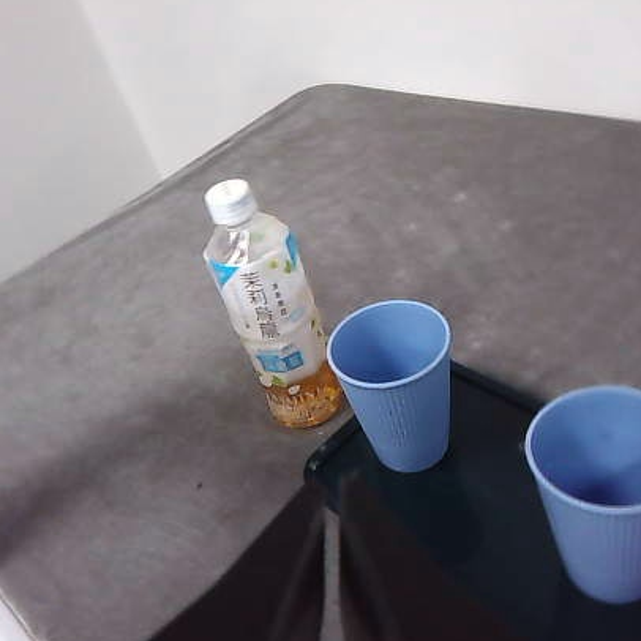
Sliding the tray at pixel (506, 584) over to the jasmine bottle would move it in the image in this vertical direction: up.
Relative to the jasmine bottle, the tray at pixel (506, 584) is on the right in the image.
